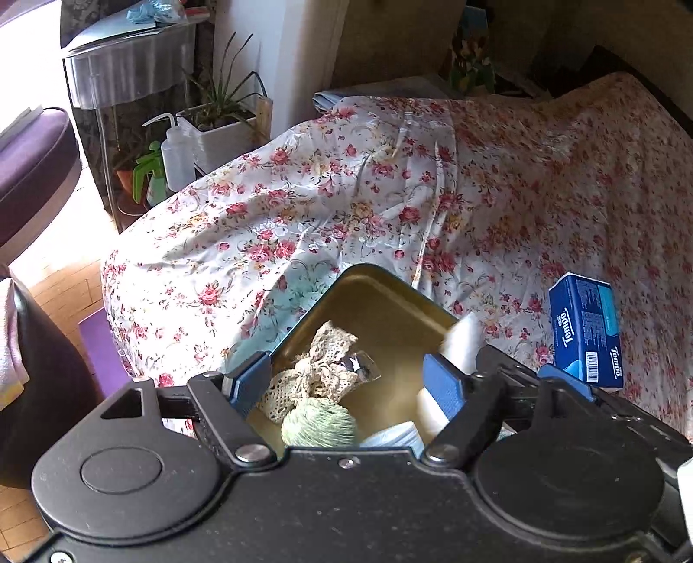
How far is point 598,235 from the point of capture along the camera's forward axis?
18.98 inches

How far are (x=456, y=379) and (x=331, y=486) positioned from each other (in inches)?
2.71

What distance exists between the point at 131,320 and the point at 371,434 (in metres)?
0.284

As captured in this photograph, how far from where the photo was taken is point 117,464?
0.046 m

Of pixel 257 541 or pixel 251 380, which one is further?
pixel 251 380

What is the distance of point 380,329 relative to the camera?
33.7 centimetres

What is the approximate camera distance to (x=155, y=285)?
0.314 m

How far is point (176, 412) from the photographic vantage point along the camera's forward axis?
0.088 metres

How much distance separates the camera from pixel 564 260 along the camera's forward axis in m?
0.446

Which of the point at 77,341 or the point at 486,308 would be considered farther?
the point at 77,341

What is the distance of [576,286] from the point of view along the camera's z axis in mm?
346

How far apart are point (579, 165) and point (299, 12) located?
2.020ft

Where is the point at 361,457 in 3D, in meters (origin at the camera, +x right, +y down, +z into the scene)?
(0.002, 0.037, 0.061)

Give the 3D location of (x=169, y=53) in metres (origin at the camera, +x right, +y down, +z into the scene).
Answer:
(-0.369, -0.470, 0.459)

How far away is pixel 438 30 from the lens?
483mm

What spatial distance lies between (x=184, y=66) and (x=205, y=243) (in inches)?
19.50

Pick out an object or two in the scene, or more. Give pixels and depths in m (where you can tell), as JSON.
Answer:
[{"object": "gold-lined tin", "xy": [381, 299], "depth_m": 0.354}, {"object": "rose-print bedspread", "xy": [347, 225], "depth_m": 0.401}, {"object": "pale green looped scrubber ball", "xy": [318, 427]}]

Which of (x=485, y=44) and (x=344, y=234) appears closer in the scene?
(x=344, y=234)
